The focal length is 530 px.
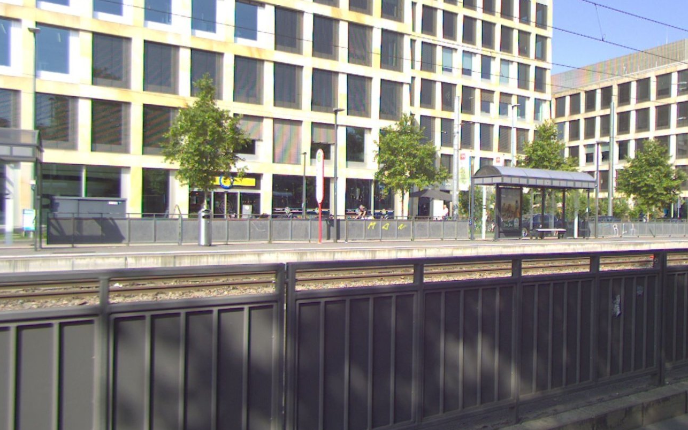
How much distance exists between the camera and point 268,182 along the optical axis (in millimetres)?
36623

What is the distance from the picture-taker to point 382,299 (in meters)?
6.40

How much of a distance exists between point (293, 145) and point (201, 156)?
998cm

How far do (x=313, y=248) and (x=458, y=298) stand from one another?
25.6ft

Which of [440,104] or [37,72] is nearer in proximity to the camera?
[37,72]

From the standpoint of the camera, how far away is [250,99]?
36.2 m

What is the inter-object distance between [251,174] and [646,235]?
24.3 metres

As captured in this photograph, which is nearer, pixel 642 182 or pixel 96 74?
pixel 96 74

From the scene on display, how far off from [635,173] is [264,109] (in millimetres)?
32239

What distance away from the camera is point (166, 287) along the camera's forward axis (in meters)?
10.3

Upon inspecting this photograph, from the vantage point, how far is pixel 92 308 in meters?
8.13

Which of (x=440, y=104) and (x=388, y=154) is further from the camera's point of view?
(x=440, y=104)

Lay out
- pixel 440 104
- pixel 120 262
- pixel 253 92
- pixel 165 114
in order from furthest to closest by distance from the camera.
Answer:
pixel 440 104
pixel 253 92
pixel 165 114
pixel 120 262

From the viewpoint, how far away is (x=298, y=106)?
37347mm

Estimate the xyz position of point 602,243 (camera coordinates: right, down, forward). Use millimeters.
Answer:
(9840, 1031, 19216)

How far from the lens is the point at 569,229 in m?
23.7

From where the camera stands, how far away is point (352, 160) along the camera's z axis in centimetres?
3973

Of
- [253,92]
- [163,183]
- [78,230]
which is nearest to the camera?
[78,230]

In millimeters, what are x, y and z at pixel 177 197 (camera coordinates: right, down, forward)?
(-10311, -1045, 34165)

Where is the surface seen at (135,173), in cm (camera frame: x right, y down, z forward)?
(-1245, -241, 3304)

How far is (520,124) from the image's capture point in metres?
60.8

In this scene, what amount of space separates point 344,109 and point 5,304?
32.4m

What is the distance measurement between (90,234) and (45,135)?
18.7m
